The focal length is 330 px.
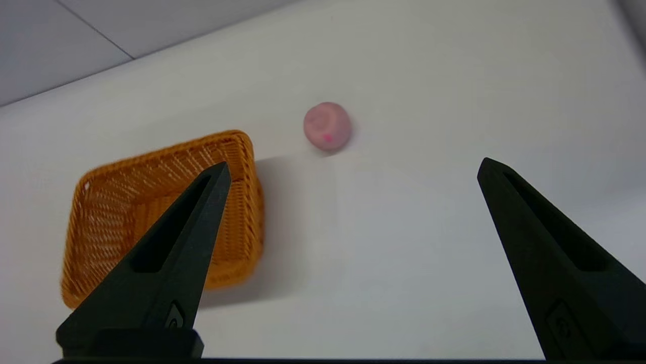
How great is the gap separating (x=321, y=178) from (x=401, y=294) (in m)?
0.184

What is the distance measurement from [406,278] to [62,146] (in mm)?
701

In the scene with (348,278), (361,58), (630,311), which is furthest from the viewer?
(361,58)

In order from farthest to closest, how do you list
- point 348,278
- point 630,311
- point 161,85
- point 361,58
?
point 161,85
point 361,58
point 348,278
point 630,311

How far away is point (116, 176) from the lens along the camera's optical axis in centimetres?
47.5

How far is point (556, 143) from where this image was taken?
1.261ft

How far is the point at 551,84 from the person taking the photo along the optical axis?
16.01 inches

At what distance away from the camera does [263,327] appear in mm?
420

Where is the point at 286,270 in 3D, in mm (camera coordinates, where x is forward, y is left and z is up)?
(434, 49, -115)

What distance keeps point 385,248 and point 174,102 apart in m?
0.457

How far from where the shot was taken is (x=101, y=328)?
6.3 centimetres

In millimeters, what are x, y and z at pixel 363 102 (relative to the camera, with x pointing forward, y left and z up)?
(477, -59, 119)

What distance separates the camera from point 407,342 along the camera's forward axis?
1.204 ft

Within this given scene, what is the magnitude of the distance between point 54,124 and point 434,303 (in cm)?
79.7

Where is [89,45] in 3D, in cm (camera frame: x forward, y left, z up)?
(61.8, 44.8, 26.4)

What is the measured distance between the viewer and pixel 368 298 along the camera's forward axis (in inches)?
15.50

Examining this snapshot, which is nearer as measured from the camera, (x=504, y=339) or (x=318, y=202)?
(x=504, y=339)

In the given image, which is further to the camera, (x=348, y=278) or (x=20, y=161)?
(x=20, y=161)

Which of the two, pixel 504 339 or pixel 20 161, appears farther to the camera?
pixel 20 161

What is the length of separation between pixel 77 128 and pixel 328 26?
538 millimetres

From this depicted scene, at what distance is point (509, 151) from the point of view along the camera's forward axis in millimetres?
397

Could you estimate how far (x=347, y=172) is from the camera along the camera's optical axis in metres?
0.451

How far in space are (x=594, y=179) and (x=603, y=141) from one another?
0.047m
